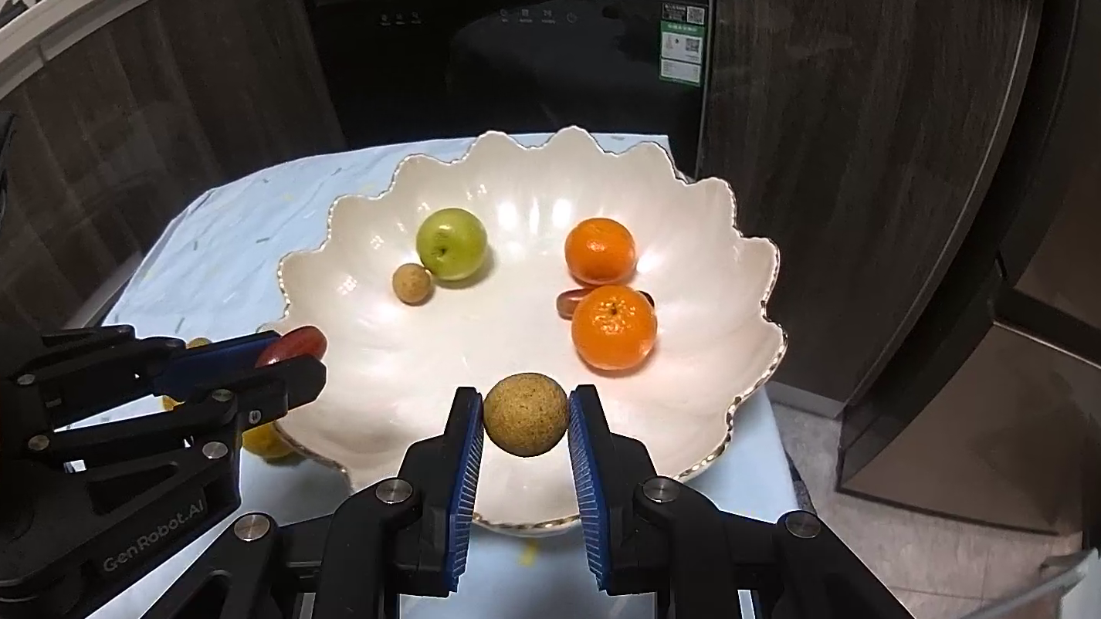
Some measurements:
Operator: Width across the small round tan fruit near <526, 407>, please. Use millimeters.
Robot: 21 mm.
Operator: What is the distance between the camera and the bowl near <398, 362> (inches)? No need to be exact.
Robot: 11 in.
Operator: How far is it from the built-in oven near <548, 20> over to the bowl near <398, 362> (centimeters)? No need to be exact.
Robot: 39 cm.
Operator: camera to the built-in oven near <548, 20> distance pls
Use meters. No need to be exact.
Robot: 0.47 m.
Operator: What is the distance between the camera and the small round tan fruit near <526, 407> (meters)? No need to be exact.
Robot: 0.11 m.
